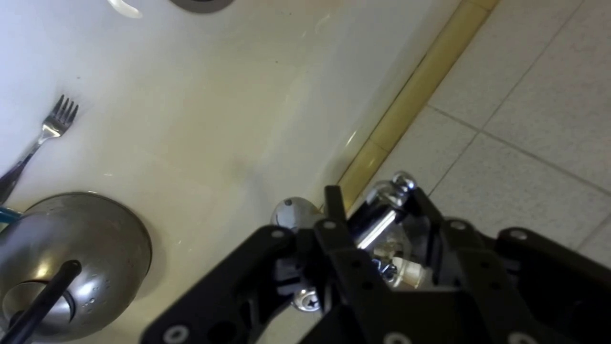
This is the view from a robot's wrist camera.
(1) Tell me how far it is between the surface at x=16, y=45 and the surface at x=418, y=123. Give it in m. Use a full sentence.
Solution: The real-world distance between the surface at x=16, y=45 and the surface at x=418, y=123 is approximately 0.480 m.
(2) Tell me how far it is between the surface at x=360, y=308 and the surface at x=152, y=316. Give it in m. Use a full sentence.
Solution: The real-world distance between the surface at x=360, y=308 and the surface at x=152, y=316 is approximately 0.631 m.
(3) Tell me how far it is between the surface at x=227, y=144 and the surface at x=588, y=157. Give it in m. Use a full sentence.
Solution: The real-world distance between the surface at x=227, y=144 and the surface at x=588, y=157 is approximately 0.421 m.
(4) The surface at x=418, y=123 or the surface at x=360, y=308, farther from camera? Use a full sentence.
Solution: As for the surface at x=418, y=123 and the surface at x=360, y=308, the farther away is the surface at x=418, y=123.
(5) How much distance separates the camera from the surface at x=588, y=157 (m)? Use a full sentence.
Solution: From the lens, the surface at x=588, y=157 is about 0.177 m away.
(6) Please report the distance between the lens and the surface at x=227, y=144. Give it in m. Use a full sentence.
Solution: Seen from the camera, the surface at x=227, y=144 lies at a depth of 0.507 m.
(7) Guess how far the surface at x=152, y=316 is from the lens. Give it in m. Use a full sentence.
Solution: The surface at x=152, y=316 has a depth from the camera of 0.601 m.
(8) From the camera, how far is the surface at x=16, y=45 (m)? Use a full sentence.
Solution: Looking through the camera, the surface at x=16, y=45 is about 0.425 m away.
